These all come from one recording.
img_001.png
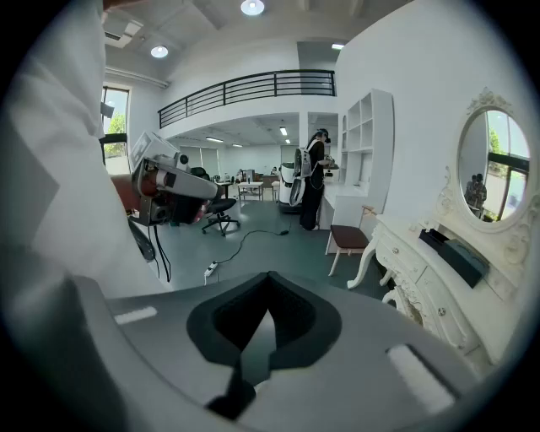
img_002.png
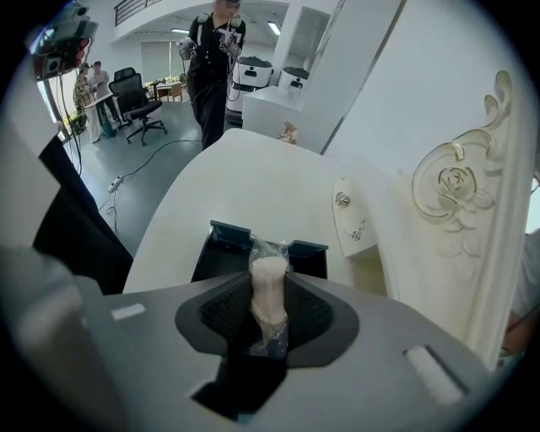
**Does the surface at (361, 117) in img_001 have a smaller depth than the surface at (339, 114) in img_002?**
No.

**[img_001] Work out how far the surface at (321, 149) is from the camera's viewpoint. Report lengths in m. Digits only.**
1.60

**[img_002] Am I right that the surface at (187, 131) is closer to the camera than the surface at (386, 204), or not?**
No.

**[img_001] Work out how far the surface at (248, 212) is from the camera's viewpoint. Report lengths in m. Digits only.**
2.85

